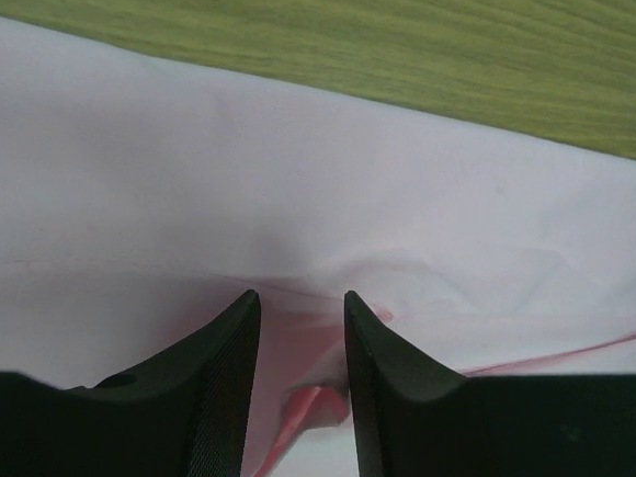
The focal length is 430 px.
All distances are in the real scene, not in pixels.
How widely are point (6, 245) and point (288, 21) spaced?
121 millimetres

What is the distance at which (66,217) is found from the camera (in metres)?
0.137

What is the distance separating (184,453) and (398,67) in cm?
16.2

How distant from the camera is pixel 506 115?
0.674ft

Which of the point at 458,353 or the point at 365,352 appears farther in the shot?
the point at 458,353

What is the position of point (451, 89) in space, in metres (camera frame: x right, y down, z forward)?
(0.059, -0.066, 0.190)

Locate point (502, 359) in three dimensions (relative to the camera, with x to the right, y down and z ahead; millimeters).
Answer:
(99, 65, 227)

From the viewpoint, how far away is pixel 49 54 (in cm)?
12.9

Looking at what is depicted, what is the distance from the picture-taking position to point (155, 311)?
0.153 meters

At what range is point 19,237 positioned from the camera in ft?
0.435

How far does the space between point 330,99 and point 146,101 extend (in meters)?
0.067

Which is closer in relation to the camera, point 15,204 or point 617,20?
point 15,204

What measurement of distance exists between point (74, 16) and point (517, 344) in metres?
0.243

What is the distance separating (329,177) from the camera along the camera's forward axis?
0.567 ft

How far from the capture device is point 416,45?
0.179m

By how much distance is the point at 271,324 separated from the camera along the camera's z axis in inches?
6.88

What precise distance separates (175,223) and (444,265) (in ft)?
0.405

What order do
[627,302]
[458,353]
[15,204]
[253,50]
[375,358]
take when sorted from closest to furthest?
[375,358], [15,204], [253,50], [458,353], [627,302]

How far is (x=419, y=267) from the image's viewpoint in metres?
0.198

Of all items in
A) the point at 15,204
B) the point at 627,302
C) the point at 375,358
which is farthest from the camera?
the point at 627,302

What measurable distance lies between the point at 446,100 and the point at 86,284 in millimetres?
162

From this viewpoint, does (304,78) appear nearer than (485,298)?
Yes

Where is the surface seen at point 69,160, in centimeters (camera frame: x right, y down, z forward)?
(-7.9, -2.5, 13.5)
